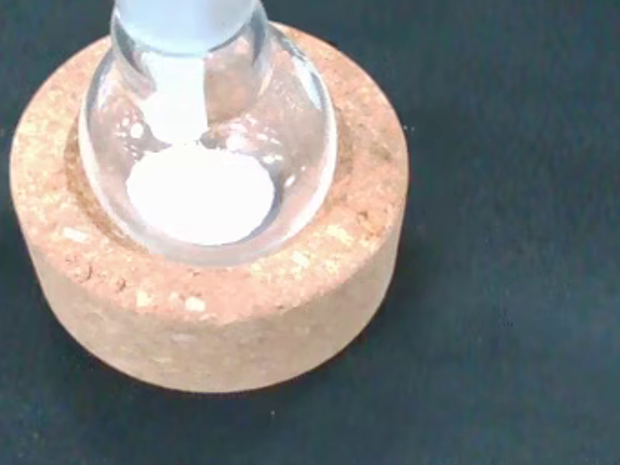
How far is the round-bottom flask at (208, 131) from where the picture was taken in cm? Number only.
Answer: 20.6
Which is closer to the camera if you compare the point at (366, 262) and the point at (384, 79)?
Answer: point at (366, 262)
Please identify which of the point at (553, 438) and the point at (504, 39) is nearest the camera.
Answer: point at (553, 438)
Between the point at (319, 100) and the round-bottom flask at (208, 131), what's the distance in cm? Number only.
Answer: 2.7
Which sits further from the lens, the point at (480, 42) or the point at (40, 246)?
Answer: point at (480, 42)
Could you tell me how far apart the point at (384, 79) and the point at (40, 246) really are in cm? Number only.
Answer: 10.6
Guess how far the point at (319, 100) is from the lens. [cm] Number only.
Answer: 22.1
